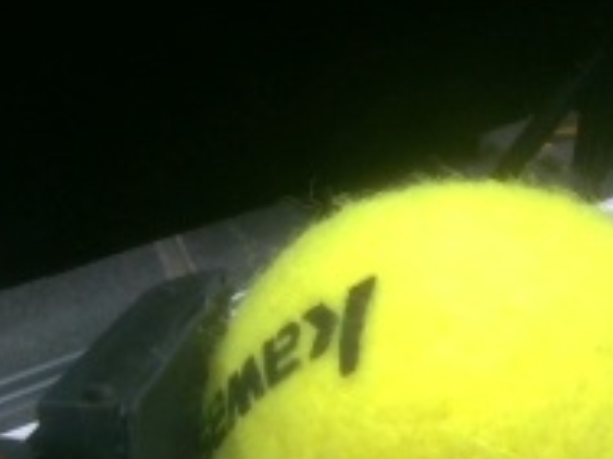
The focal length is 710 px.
Work out how far the surface at (73, 89) is from the surface at (330, 177).
0.48 m

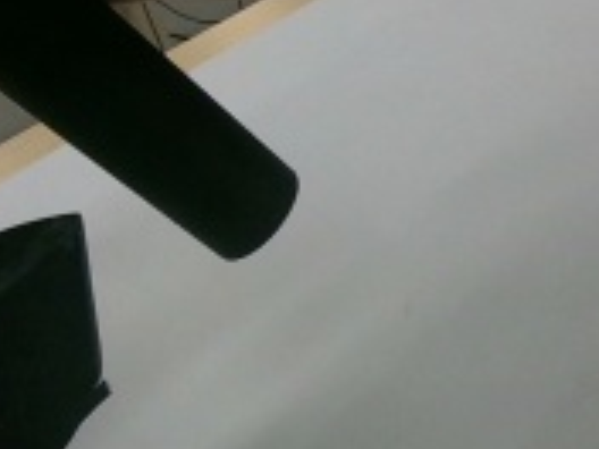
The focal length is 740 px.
Work out how far the surface at (495, 341) is from the surface at (389, 96).
0.19 m

